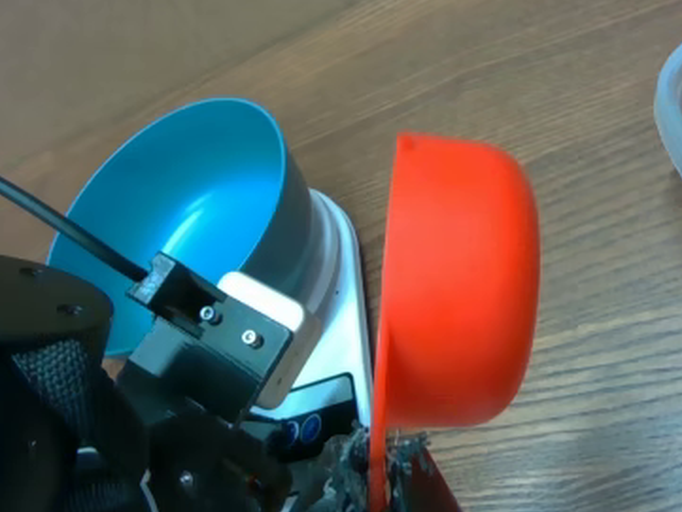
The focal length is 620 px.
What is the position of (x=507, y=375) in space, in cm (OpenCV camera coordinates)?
(2.9, 2.1, 10.5)

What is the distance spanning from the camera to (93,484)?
186 millimetres

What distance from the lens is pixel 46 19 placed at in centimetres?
57.9

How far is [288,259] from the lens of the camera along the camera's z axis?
1.063 feet

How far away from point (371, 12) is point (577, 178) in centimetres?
28.0

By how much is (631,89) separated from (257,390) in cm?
29.2

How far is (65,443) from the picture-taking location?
0.155 m

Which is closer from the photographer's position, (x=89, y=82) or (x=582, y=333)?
(x=582, y=333)

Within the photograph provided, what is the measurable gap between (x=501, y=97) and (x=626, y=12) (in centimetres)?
10.1

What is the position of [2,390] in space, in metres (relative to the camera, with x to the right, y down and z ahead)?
(-0.072, 0.029, 0.139)

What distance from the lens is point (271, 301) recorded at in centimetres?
23.6

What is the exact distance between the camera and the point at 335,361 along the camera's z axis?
1.121 ft

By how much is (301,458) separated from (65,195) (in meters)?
0.429

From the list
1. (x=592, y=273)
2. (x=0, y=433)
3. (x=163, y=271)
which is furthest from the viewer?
(x=592, y=273)

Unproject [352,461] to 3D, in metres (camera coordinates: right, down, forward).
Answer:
(0.002, 0.028, 0.084)

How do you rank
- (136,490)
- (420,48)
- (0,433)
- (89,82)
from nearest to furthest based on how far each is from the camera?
(0,433)
(136,490)
(420,48)
(89,82)

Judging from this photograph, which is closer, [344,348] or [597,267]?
[597,267]

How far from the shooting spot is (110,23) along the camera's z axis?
582 mm

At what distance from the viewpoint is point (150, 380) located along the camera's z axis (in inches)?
9.18

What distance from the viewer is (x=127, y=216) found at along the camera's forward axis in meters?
0.416

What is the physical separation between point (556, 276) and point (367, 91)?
0.235 m
